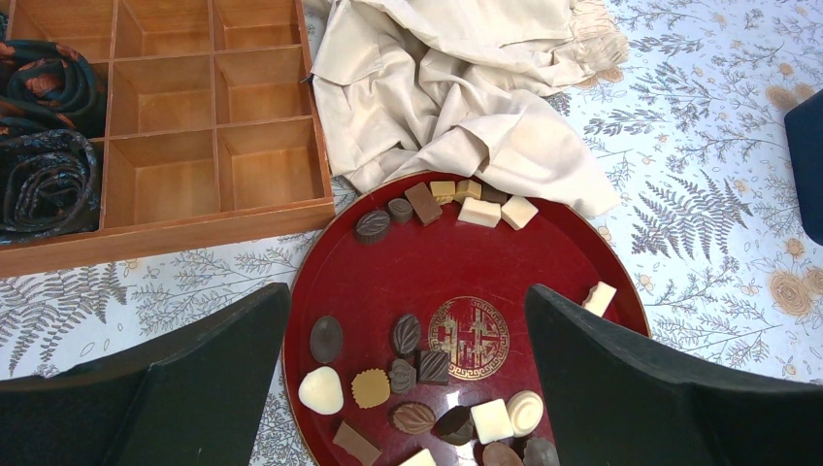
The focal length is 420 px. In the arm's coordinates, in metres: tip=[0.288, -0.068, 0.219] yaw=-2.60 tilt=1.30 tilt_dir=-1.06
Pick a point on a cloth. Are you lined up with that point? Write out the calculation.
Cloth: pixel (49, 162)
Going straight down, the gripper lands at: (385, 364)
Error right in the picture ≈ -0.269 m
Error up in the picture ≈ 0.143 m
Picture right, in the arm's axes = (cos(yaw), sin(yaw)) = (cos(-2.60), sin(-2.60)) = (-0.857, -0.516)
Picture up, in the arm's axes = (-sin(yaw), cos(yaw)) = (0.516, -0.857)
Move = error right × picture right + error up × picture up = -0.269 × (-0.857, -0.516) + 0.143 × (0.516, -0.857) = (0.304, 0.016) m
Goal = tip + move = (0.288, -0.068) + (0.304, 0.016) = (0.592, -0.052) m
Length of the move = √(0.304² + 0.016²) = 0.304 m
Lined up (within 0.02 m)? 0.304 ≥ 0.02, so no
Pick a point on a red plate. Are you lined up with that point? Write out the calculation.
Red plate: pixel (461, 269)
Going straight down, the gripper lands at: (385, 364)
Error right in the picture ≈ 0.065 m
Error up in the picture ≈ 0.083 m
Picture right, in the arm's axes = (cos(yaw), sin(yaw)) = (cos(-2.60), sin(-2.60)) = (-0.857, -0.516)
Picture up, in the arm's axes = (-sin(yaw), cos(yaw)) = (0.516, -0.857)
Move = error right × picture right + error up × picture up = 0.065 × (-0.857, -0.516) + 0.083 × (0.516, -0.857) = (-0.013, -0.105) m
Goal = tip + move = (0.288, -0.068) + (-0.013, -0.105) = (0.275, -0.173) m
Length of the move = √((-0.013)² + (-0.105)²) = 0.106 m
Lined up (within 0.02 m)? 0.106 ≥ 0.02, so no
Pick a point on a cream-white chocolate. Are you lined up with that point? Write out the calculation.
Cream-white chocolate: pixel (478, 213)
Going straight down, the gripper lands at: (385, 364)
Error right in the picture ≈ 0.081 m
Error up in the picture ≈ 0.132 m
Picture right, in the arm's axes = (cos(yaw), sin(yaw)) = (cos(-2.60), sin(-2.60)) = (-0.857, -0.516)
Picture up, in the arm's axes = (-sin(yaw), cos(yaw)) = (0.516, -0.857)
Move = error right × picture right + error up × picture up = 0.081 × (-0.857, -0.516) + 0.132 × (0.516, -0.857) = (-0.001, -0.155) m
Goal = tip + move = (0.288, -0.068) + (-0.001, -0.155) = (0.287, -0.223) m
Length of the move = √((-0.001)² + (-0.155)²) = 0.155 m
Lined up (within 0.02 m)? 0.155 ≥ 0.02, so no
